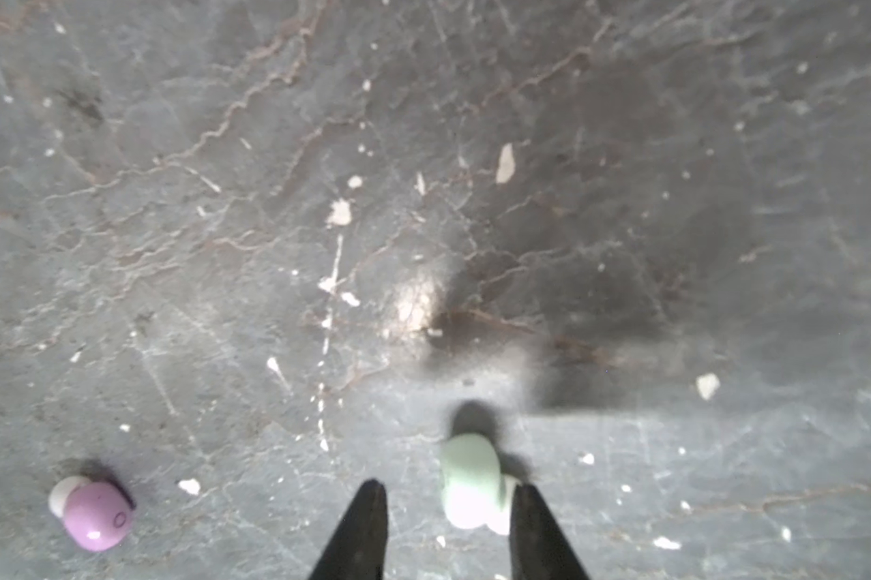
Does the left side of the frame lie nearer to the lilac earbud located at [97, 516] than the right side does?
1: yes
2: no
1
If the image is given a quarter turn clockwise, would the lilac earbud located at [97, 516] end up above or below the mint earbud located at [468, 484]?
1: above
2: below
1
